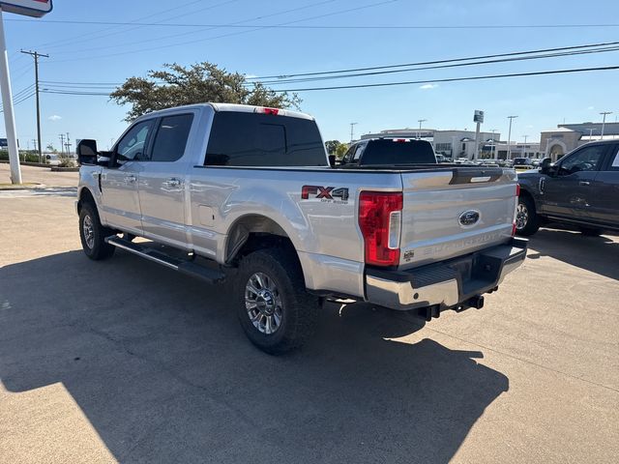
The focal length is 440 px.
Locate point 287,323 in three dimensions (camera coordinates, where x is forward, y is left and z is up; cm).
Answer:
(348, 17, -72)

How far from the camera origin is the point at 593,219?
761 centimetres

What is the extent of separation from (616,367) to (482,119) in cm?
3118

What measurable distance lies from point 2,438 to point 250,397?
1.48 m

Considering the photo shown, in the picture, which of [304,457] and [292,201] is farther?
[292,201]

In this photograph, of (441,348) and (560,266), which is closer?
(441,348)

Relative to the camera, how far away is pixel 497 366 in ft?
11.8

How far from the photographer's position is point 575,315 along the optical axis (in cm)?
477

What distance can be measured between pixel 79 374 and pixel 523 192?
8.61m

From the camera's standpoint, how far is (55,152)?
61.7 meters

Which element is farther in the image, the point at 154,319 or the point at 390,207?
the point at 154,319

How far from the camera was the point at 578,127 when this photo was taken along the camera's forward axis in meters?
76.0

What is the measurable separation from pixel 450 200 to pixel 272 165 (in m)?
2.37

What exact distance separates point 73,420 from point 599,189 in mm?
8155

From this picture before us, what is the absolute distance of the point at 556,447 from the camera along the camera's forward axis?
2604 mm

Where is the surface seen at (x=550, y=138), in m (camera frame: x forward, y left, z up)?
(71.62, -39.26, 15.19)

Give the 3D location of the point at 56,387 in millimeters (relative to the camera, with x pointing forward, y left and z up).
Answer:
(3158, 1814, -1114)

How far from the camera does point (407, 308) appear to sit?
2.83 metres

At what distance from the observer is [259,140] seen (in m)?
4.90

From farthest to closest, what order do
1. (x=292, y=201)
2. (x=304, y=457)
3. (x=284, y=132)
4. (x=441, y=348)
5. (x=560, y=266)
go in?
1. (x=560, y=266)
2. (x=284, y=132)
3. (x=441, y=348)
4. (x=292, y=201)
5. (x=304, y=457)

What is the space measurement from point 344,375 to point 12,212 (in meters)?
11.8

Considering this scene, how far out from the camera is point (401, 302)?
2.78 meters

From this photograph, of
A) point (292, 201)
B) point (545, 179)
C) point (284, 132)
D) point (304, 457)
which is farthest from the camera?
point (545, 179)
